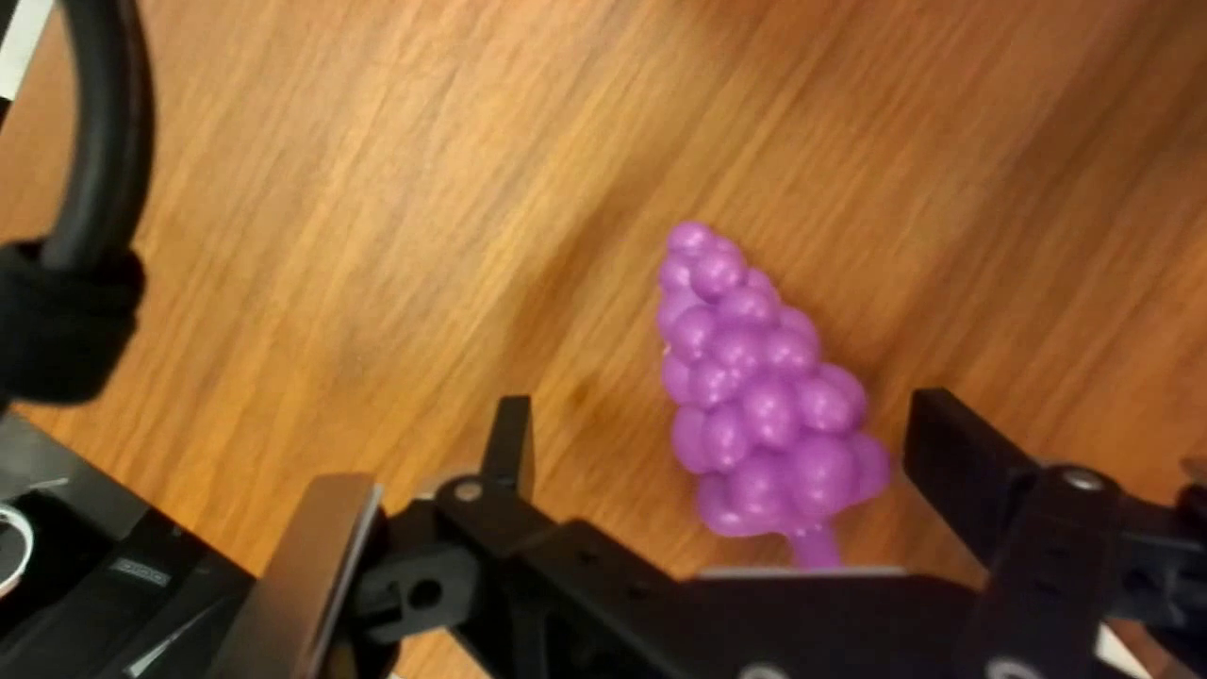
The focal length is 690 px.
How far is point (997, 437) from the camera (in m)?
0.134
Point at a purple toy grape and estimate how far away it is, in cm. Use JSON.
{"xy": [777, 454], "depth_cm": 14.8}
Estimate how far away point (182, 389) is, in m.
0.196
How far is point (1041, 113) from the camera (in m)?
0.156
